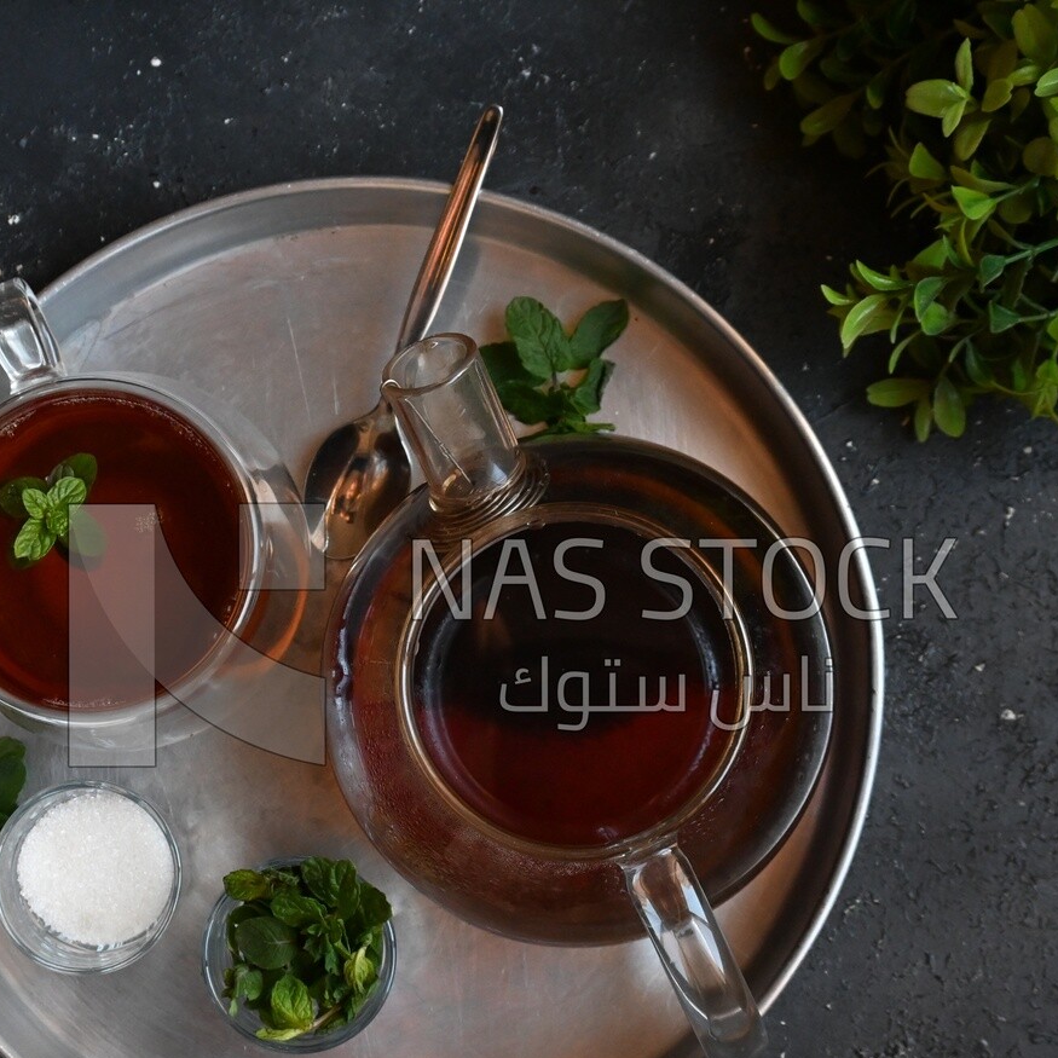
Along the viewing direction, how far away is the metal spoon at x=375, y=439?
It's 21 inches away.
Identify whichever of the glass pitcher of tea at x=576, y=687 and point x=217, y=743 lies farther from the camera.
I think point x=217, y=743.
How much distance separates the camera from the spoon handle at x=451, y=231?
Roughly 20 inches.
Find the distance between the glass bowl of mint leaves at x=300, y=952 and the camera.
19 inches.
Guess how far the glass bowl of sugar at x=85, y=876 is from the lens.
It's 20 inches away.
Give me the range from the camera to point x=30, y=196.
It's about 22 inches away.
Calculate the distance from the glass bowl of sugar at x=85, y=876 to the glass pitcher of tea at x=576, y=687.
Approximately 7 inches.
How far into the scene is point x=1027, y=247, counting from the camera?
The camera is 19 inches from point x=1027, y=247.
